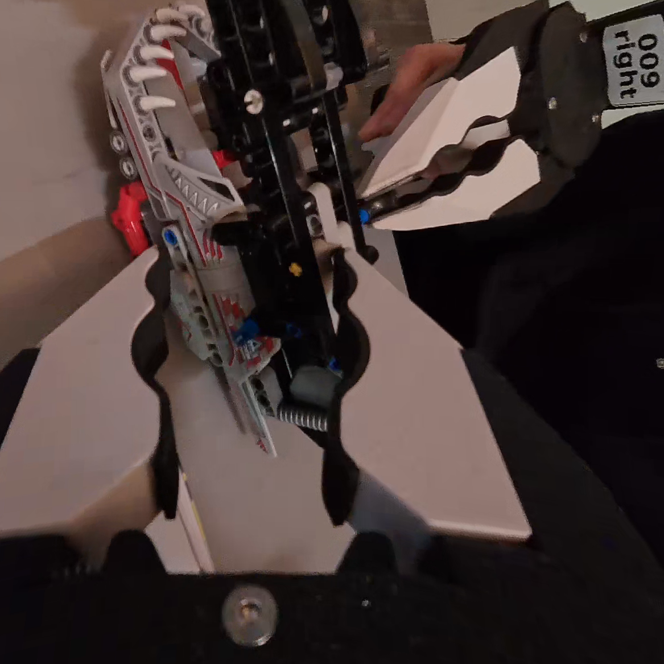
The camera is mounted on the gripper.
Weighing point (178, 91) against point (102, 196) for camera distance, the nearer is point (178, 91).
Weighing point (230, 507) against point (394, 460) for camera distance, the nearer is point (394, 460).
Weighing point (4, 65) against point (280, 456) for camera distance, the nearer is point (4, 65).
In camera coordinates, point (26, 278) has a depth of 13 centimeters.
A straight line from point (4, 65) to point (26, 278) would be 7 centimeters long.
